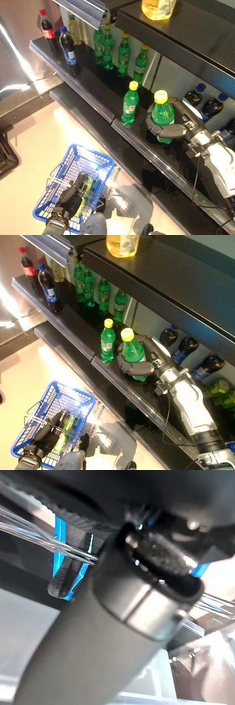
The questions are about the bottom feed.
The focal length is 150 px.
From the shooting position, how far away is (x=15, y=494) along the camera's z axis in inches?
20.10

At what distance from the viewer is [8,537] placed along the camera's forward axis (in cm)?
49.5

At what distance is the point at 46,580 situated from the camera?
2.046ft

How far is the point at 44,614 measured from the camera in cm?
68.2

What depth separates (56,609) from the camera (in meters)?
0.743

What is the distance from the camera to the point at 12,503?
0.518 meters
